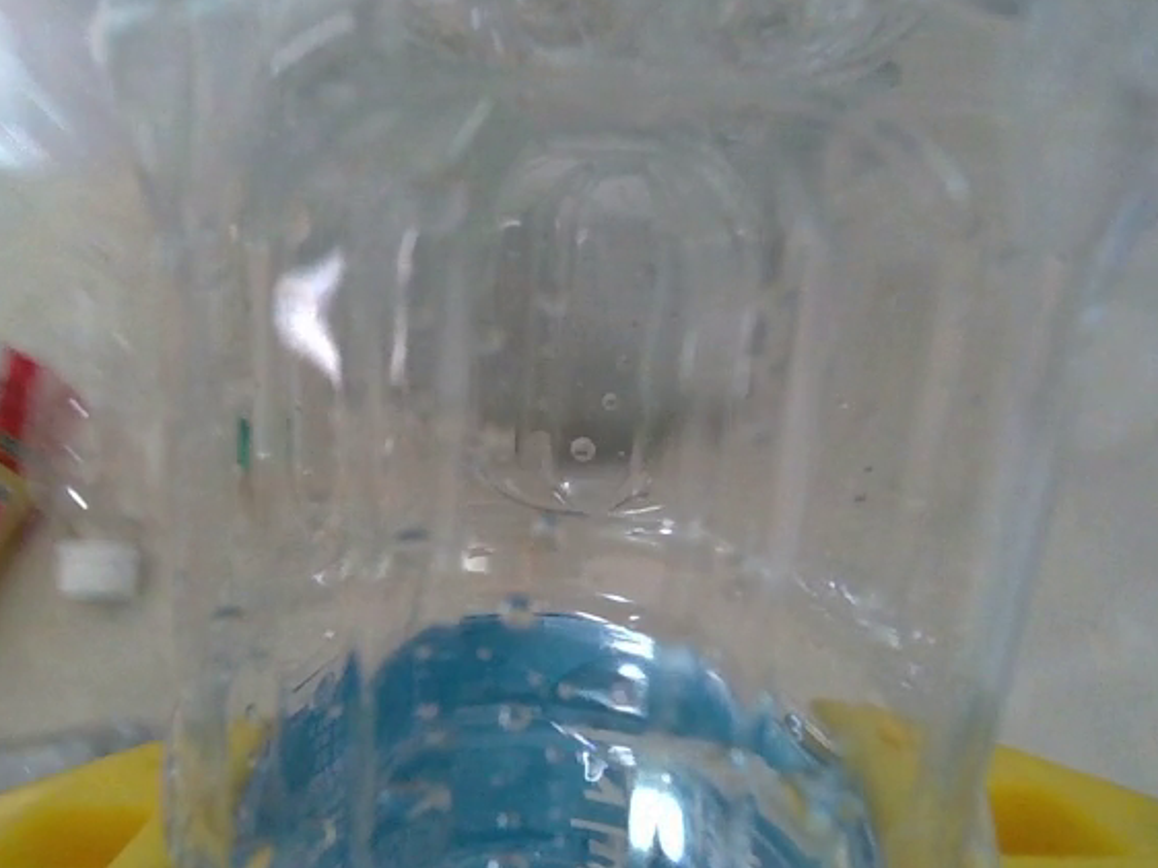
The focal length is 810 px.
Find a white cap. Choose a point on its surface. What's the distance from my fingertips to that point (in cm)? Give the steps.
Where the fingertips would meet: pixel (537, 751), depth: about 9.3 cm
White cap: pixel (95, 568), depth: about 32.9 cm
Forward = object depth - fingertip depth = 32.9 - 9.3 = 23.6 cm
Right of the fingertips: about -17.7 cm
Down from the fingertips: about 1.5 cm
Total distance = sqrt(forward^2 + right^2 + down^2) = sqrt(23.6^2 + (-17.7)^2 + 1.5^2) = 29.5 cm
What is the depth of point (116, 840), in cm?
7.0
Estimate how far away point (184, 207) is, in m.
0.484
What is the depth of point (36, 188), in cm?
48.8
